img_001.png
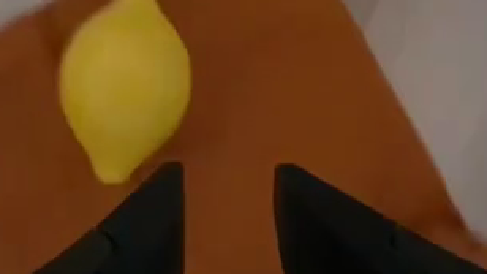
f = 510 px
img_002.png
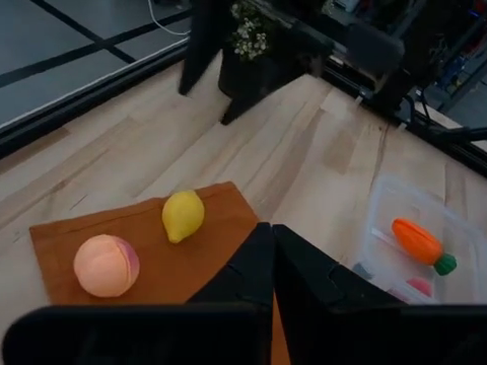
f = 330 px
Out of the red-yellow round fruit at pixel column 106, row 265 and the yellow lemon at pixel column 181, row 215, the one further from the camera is the yellow lemon.
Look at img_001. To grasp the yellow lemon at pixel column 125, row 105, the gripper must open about 0.045 meters.
